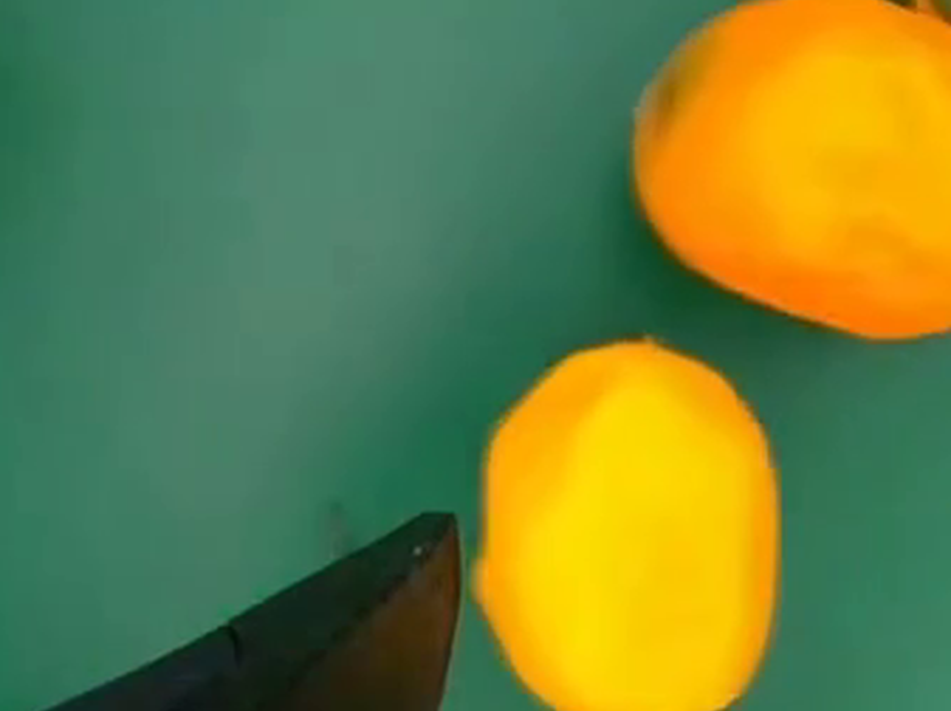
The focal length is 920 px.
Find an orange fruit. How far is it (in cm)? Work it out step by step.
Position in the image: (630, 478)
Endpoints: (486, 540), (777, 540)
Apparent size = 777 − 486 = 291 px
True size ≈ 4.8 cm
Distance = focal length × true size / apparent size = 920 × 4.8 / 291 = 15.2 cm
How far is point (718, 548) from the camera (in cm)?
14.4
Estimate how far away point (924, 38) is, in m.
0.14
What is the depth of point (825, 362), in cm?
20.2
